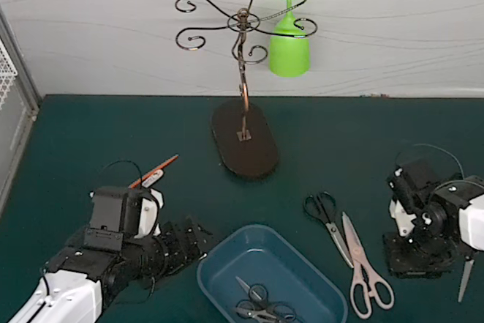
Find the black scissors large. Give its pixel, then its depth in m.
(319, 203), 1.048 m
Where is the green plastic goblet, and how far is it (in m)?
(288, 45), 1.007 m
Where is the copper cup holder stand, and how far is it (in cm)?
(245, 135), 114.7 cm
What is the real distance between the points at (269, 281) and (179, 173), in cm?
31.3
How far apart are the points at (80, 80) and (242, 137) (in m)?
0.40
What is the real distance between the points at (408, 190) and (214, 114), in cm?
55.4
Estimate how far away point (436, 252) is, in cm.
74.9
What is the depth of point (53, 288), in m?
0.57
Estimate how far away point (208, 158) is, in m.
1.12
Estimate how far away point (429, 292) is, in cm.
93.6
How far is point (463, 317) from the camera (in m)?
0.91
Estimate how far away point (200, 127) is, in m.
1.15
